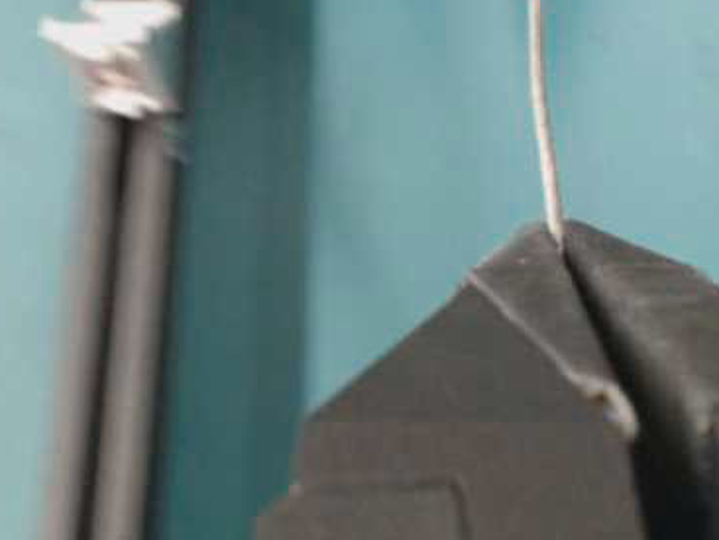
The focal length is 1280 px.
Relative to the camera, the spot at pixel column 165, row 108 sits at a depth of 29 cm.
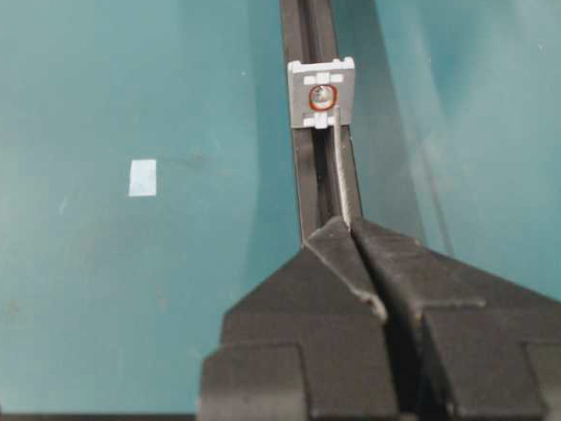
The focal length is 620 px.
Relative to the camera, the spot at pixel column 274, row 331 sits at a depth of 8 cm.
